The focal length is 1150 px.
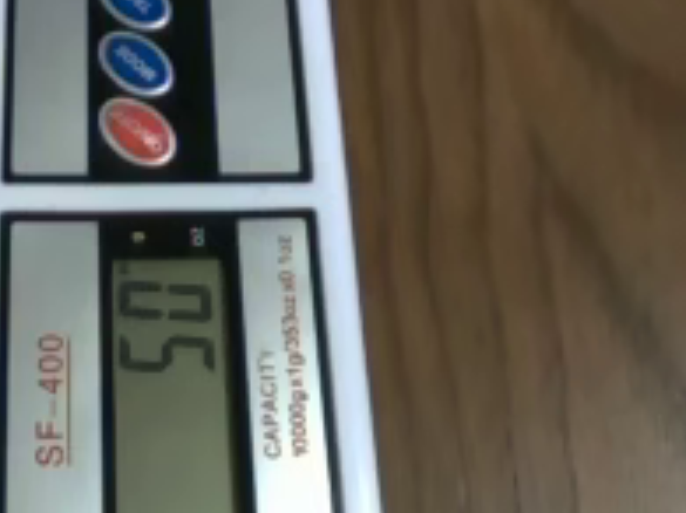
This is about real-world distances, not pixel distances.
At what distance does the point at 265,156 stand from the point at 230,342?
0.037m

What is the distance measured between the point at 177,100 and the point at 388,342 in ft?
0.197

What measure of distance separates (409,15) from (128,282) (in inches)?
3.54

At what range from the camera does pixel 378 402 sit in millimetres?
211

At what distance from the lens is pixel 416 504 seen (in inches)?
8.02

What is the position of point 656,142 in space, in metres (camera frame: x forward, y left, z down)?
(0.236, -0.062, -0.023)

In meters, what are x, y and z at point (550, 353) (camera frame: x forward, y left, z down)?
(0.217, -0.038, 0.018)

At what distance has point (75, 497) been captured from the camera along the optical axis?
180mm

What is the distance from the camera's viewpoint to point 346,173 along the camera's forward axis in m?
0.213

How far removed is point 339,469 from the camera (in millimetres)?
190

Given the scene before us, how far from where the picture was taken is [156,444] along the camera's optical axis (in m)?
0.186

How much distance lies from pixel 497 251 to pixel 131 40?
8.1cm

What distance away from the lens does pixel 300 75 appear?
0.721 ft

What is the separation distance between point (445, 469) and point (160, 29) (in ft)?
0.322

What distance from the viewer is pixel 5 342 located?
188mm

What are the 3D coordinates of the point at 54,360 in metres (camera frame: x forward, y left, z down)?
(0.188, 0.049, 0.017)

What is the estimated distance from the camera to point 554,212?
0.229 m
